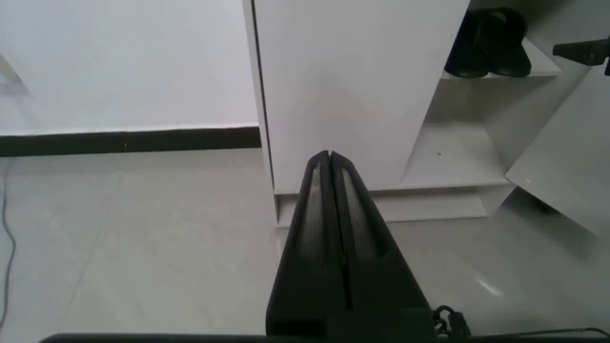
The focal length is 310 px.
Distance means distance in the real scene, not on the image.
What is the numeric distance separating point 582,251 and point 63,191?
3.367ft

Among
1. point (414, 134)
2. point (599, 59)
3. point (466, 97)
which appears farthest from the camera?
point (466, 97)

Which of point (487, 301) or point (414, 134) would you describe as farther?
point (487, 301)

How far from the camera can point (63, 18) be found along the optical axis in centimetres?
48.2

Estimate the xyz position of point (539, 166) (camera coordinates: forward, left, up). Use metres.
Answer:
(0.464, -0.362, 0.015)

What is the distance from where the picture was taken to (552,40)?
1.390 ft

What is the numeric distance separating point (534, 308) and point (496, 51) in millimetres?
426

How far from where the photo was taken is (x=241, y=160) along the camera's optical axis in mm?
668

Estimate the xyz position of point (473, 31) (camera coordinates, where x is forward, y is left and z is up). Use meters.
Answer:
(0.444, -0.248, 0.209)

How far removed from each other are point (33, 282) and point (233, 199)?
36.3 cm

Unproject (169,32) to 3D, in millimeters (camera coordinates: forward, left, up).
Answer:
(506, 219, 235)

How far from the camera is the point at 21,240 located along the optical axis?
22.36 inches

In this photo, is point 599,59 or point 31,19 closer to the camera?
point 599,59

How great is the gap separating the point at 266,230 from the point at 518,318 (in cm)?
45.7

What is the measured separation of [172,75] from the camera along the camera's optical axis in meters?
0.561

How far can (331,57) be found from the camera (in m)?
0.321

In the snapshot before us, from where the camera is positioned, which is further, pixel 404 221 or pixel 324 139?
pixel 404 221

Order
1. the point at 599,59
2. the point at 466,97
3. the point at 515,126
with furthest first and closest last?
the point at 466,97 > the point at 515,126 > the point at 599,59

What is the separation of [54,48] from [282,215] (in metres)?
0.478

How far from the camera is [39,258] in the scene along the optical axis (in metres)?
0.549

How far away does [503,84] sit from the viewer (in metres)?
0.528

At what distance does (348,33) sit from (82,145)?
0.617 m

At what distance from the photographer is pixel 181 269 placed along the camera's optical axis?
53.9 centimetres
